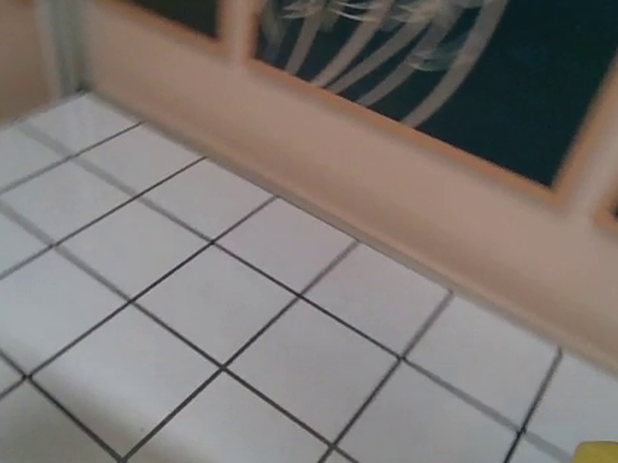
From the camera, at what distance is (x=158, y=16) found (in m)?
0.623

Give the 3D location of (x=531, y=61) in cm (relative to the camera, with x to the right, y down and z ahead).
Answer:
(15.8, -12.1, 43.2)

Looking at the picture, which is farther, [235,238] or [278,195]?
[278,195]

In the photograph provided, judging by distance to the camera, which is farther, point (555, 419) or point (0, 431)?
point (555, 419)

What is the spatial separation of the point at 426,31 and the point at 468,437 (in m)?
0.306

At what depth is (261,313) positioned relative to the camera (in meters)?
0.475

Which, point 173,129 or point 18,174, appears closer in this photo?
point 18,174

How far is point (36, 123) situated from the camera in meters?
0.644

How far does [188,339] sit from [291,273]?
11.6 cm

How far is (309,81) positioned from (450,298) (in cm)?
23.6

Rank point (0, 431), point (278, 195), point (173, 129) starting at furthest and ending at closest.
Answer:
point (173, 129), point (278, 195), point (0, 431)

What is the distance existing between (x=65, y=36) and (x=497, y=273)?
22.09 inches

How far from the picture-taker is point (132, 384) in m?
0.406

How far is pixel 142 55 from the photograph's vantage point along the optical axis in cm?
66.5

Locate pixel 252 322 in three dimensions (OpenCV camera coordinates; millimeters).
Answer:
(-46, 73, 467)

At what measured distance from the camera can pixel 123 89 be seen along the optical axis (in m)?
0.709

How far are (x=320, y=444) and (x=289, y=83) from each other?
13.22 inches

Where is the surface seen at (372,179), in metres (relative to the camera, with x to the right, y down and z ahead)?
(0.059, -0.049, 0.556)

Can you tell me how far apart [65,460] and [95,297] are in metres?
0.143

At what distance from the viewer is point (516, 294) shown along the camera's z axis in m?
0.517

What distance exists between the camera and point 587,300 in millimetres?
485

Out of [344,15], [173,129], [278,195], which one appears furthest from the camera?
[173,129]

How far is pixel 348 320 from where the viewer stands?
0.483 metres
